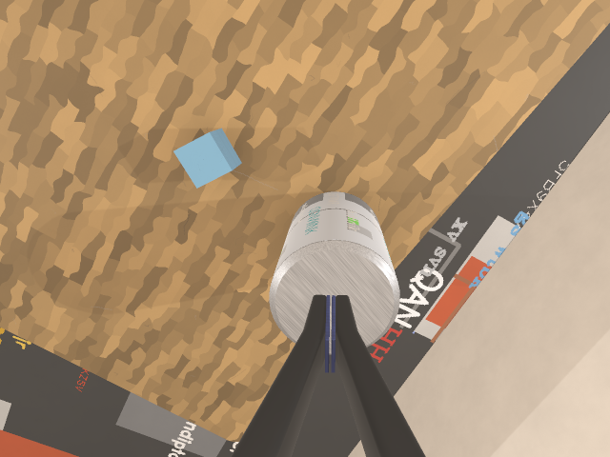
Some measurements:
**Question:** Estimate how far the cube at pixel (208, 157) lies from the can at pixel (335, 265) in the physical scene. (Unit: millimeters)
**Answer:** 127

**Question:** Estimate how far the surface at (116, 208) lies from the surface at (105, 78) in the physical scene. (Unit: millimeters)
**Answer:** 97

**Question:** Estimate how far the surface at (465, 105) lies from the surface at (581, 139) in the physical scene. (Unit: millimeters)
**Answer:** 96

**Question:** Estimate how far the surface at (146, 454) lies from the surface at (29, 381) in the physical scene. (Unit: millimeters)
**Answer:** 136

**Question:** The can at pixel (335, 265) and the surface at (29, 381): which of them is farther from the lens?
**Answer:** surface at (29, 381)

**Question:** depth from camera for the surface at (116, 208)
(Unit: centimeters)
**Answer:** 31.9

